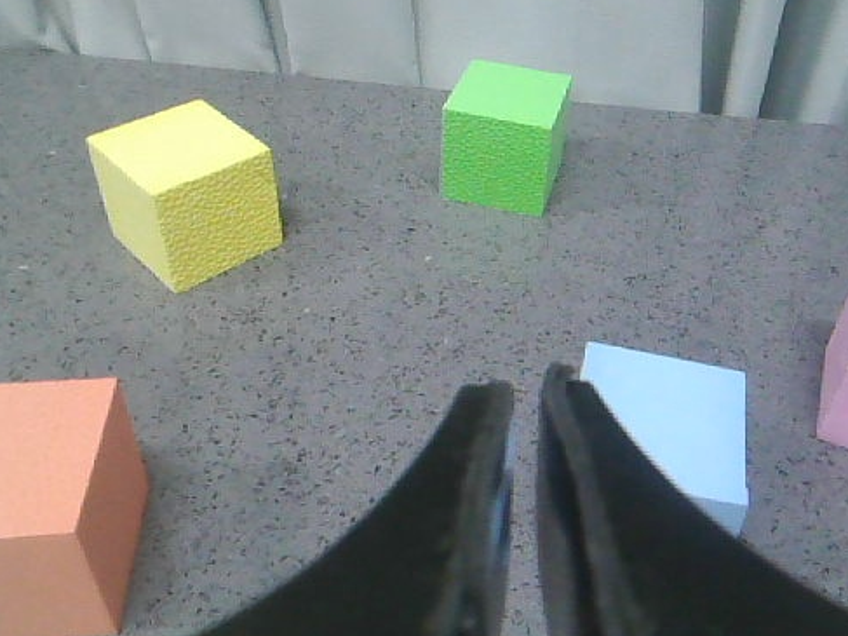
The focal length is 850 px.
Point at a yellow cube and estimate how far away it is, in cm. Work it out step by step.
Pixel: (185, 178)
Edges: (164, 110), (218, 272)
Size in pixels = sqrt((218 - 164)^2 + (272 - 110)^2) = 171 px
Actual size ≈ 8.5 cm
Depth = focal length * actual size / size in pixels = 850 * 8.5 / 171 = 42.3 cm
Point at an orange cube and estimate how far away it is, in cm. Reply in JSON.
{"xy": [58, 483], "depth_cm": 26.1}
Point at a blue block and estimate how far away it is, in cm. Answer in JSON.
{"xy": [681, 408], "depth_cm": 30.6}
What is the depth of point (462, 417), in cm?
10.5
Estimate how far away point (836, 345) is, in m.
0.393
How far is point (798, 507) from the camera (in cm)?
34.8
